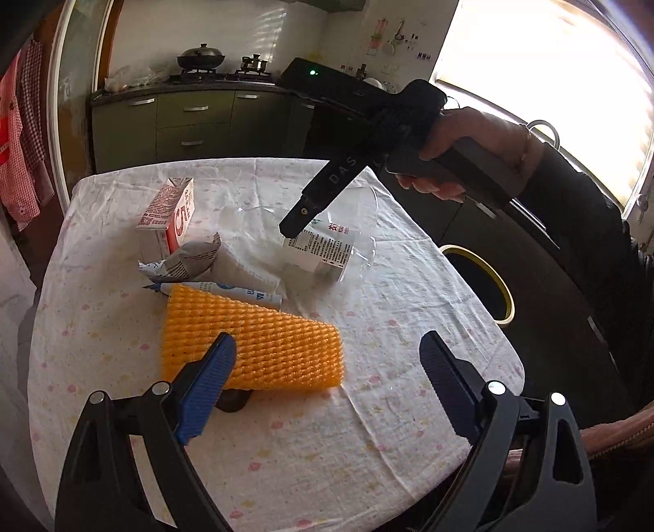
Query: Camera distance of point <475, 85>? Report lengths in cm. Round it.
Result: 99 cm
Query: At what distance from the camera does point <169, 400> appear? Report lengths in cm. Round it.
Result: 6 cm
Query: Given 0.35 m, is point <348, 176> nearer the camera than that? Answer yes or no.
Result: yes
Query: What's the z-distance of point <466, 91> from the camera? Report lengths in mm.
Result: 1046 mm
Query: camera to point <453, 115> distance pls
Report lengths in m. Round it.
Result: 0.13 m
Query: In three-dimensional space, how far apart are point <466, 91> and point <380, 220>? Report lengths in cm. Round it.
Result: 139 cm
